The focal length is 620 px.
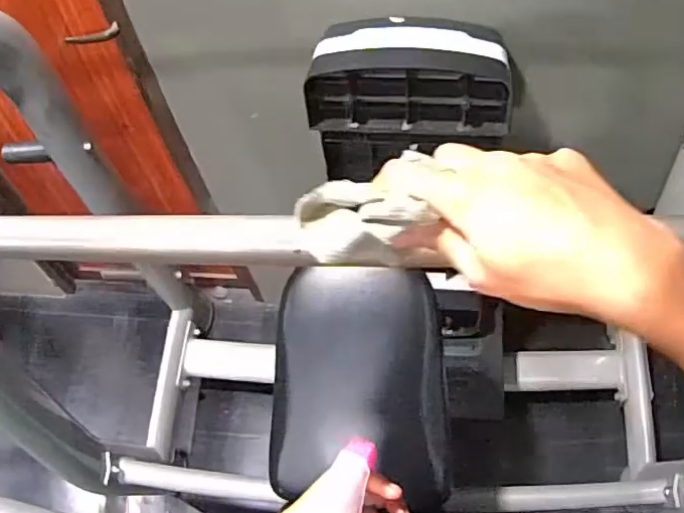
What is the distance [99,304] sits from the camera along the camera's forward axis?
181.7 centimetres

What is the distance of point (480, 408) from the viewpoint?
1191mm

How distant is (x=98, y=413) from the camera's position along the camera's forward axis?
1588 mm

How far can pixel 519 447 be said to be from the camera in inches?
56.81

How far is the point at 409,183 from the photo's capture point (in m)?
0.31

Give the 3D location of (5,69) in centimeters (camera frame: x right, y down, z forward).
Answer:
(-53.7, -27.7, 83.5)

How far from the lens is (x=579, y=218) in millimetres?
261

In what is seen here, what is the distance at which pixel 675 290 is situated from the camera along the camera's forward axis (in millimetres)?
247

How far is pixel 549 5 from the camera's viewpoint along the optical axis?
0.82 m

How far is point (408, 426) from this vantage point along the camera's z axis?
79.8 cm

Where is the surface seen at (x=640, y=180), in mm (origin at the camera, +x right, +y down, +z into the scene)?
(557, -141, 1057)
